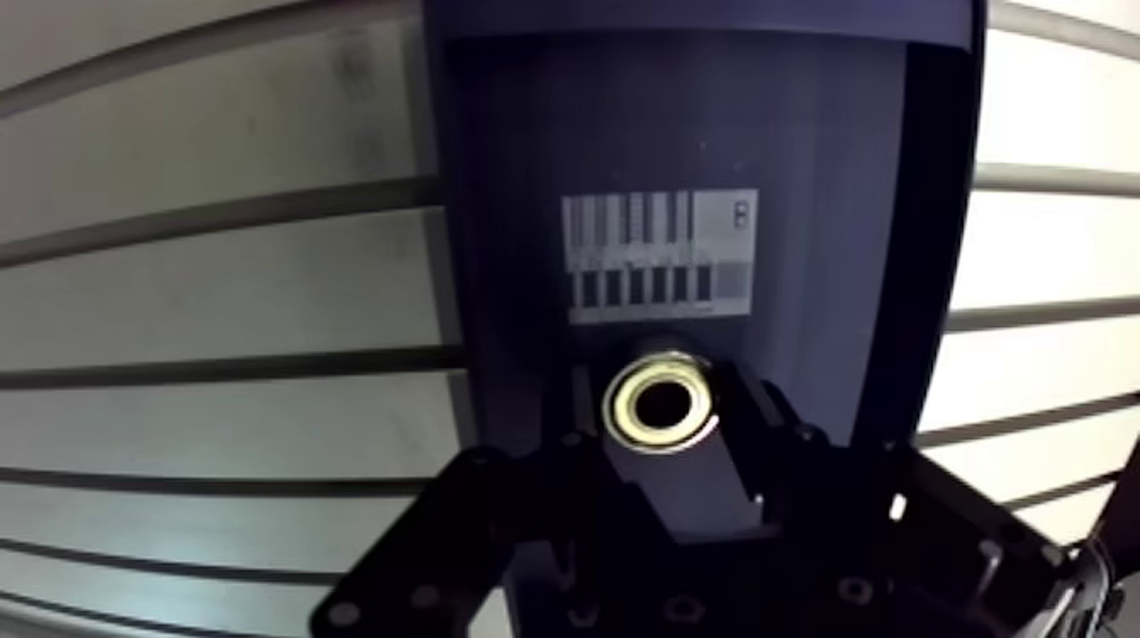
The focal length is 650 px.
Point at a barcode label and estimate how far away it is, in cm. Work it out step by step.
Position in the image: (659, 246)
Opposite edges: (565, 259), (753, 252)
Span in the image = sqrt((753 - 565)^2 + (259 - 252)^2) = 188 px
Physical span: about 5.0 cm
Distance = focal length * physical span / span in the image = 650 * 5.0 / 188 = 17.3 cm
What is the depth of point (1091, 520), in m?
0.243
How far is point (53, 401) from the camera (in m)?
0.195
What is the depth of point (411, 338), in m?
0.184
